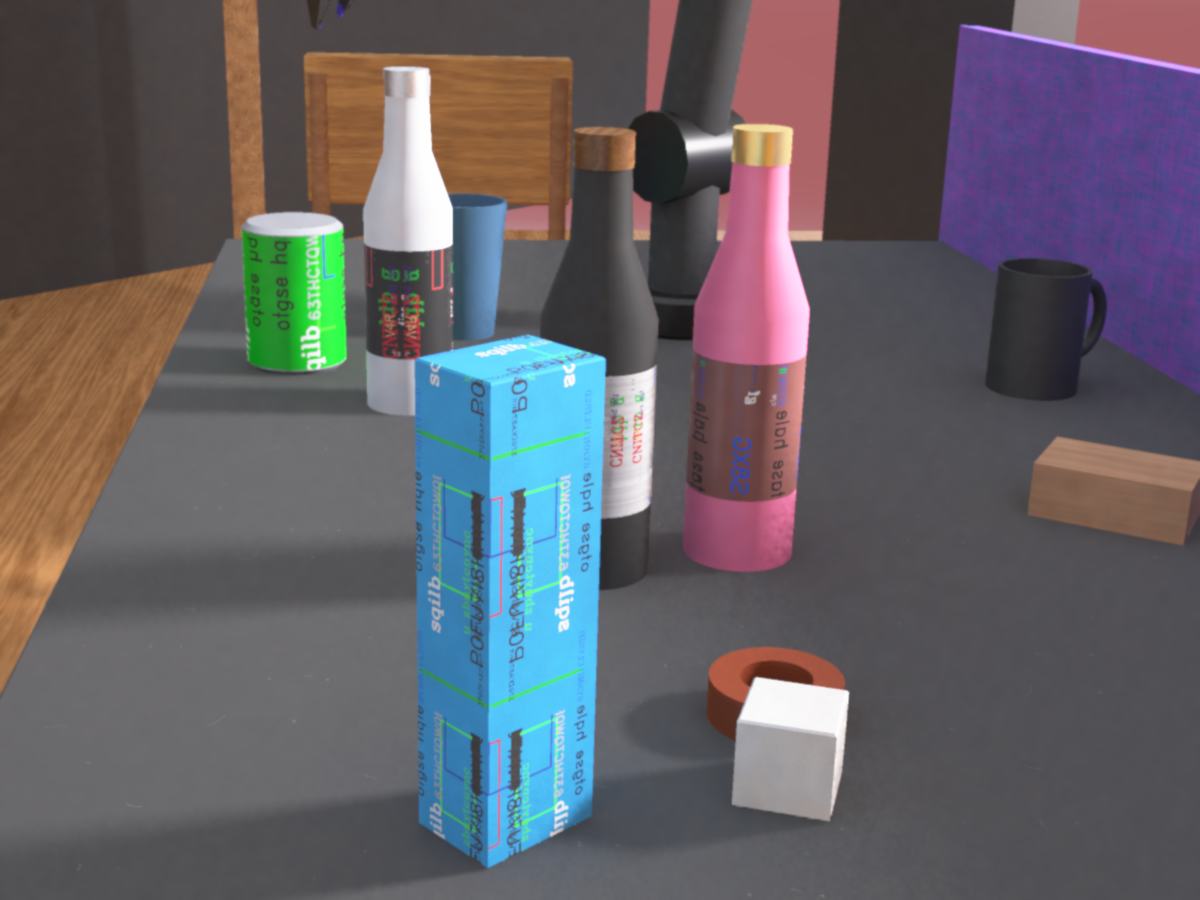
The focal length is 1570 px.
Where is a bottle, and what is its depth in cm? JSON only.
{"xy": [406, 249], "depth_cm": 104.5}
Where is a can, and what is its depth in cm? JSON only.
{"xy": [294, 293], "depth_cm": 114.3}
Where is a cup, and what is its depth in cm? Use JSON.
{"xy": [476, 263], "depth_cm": 125.2}
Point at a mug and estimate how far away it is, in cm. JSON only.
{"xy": [1042, 327], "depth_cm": 114.2}
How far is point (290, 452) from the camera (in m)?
1.002
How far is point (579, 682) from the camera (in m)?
0.580
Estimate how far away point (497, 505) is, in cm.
52.7
